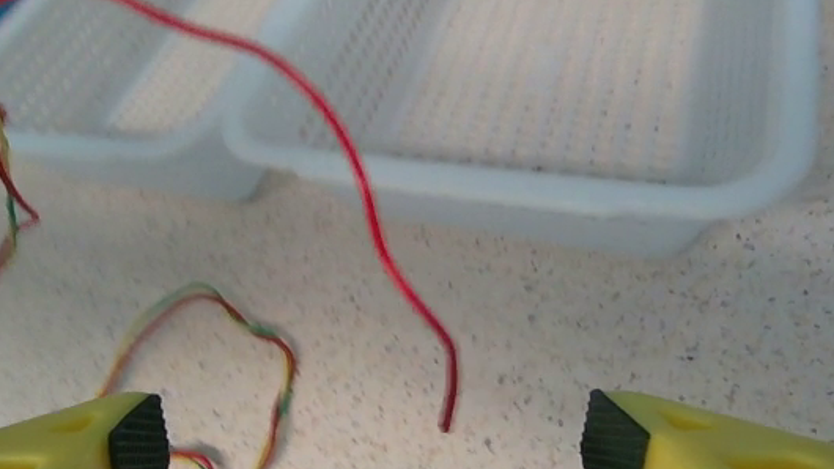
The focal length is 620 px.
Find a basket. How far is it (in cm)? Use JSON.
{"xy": [556, 22], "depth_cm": 43.9}
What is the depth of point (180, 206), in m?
0.45
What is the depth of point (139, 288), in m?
0.42
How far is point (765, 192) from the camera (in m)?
0.21
